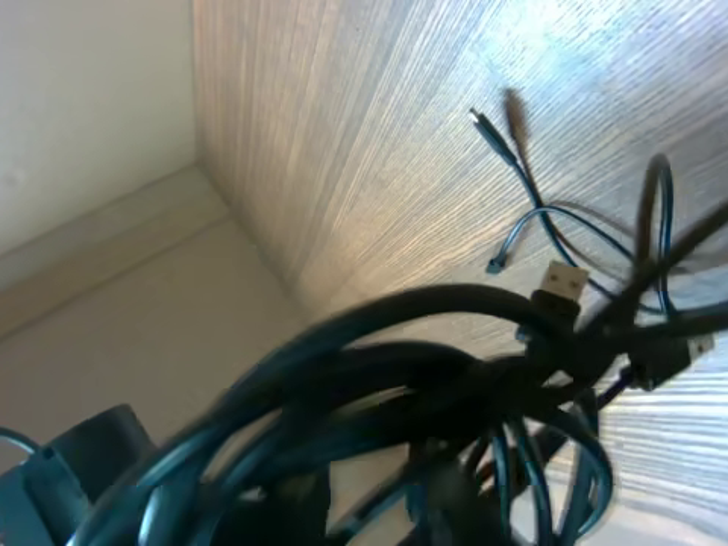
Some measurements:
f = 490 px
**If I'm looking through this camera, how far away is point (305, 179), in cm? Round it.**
It's about 53 cm away.

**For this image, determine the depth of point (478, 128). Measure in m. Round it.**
Looks like 0.30 m.

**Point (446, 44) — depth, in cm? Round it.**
I'd estimate 28 cm.

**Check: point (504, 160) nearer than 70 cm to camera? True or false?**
True.

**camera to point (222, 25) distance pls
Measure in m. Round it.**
Close to 0.49 m.

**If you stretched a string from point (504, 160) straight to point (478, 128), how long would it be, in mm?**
roughly 25 mm

